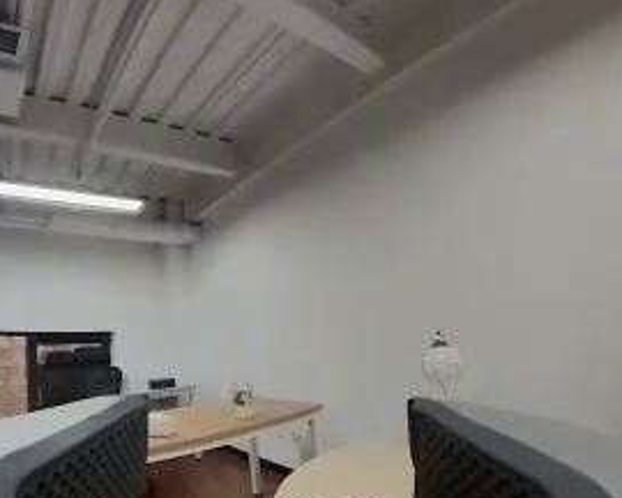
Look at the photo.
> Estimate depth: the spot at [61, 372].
109.9 in
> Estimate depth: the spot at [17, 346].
116.6 in
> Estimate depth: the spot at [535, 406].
56.8 in
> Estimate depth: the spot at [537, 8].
56.3 in
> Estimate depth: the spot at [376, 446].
48.3 in
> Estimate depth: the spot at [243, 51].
81.3 in
